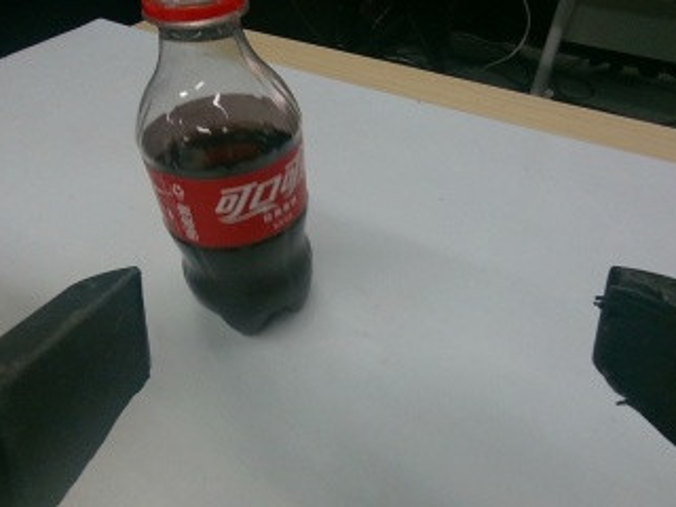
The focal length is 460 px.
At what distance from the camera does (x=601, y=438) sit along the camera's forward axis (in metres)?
0.187

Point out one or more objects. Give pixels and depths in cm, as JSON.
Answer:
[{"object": "bottle", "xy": [233, 199], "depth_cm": 16.1}]

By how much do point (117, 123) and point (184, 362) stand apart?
0.243m

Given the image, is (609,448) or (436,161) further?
(436,161)

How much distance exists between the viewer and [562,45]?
1.530m

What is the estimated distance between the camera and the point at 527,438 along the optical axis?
0.188 metres

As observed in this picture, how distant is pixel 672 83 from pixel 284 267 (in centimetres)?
183.4

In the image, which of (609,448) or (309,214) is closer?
(609,448)

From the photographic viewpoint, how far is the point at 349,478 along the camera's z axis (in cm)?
17.9

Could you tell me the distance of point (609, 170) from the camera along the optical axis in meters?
0.307

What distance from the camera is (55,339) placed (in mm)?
63

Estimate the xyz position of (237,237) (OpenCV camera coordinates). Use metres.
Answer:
(-0.038, -0.006, 0.173)

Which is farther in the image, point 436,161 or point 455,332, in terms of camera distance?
point 436,161

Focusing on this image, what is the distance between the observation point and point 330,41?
159.2cm

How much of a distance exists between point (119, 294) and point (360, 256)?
189 millimetres

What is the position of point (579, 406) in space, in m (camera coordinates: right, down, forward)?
(0.103, 0.065, 0.197)

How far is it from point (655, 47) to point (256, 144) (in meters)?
1.473

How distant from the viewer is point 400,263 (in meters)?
0.256
